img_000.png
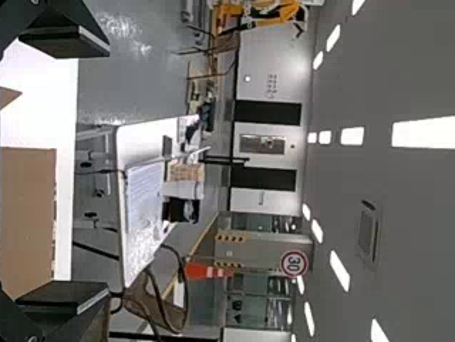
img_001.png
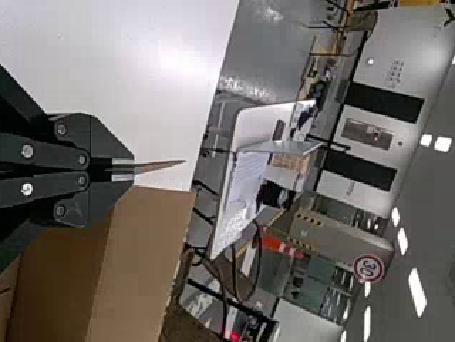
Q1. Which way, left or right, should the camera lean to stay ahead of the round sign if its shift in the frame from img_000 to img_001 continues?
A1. Right

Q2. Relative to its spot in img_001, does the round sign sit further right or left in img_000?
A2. Left

